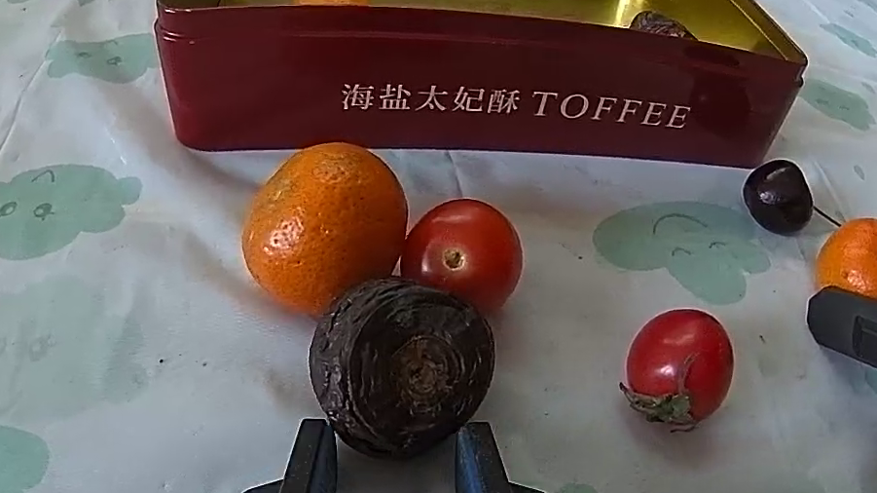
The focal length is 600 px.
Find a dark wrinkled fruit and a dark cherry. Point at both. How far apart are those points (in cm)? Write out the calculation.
Dark wrinkled fruit: pixel (400, 365), depth ~ 11.7 cm
Dark cherry: pixel (778, 197), depth ~ 17.9 cm
Difference across the image ~ 14.3 cm
Depth difference = 17.9 - 11.7 = 6.2 cm
Distance = sqrt(difference across the image**2 + depth difference**2) = sqrt(14.3**2 + 6.2**2) = 15.6 cm
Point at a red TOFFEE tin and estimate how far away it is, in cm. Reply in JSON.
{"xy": [486, 110], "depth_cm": 18.6}
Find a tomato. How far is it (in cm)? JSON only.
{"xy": [461, 253], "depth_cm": 13.7}
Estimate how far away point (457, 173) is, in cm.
19.1
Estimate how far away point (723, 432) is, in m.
0.138
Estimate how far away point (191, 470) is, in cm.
12.5
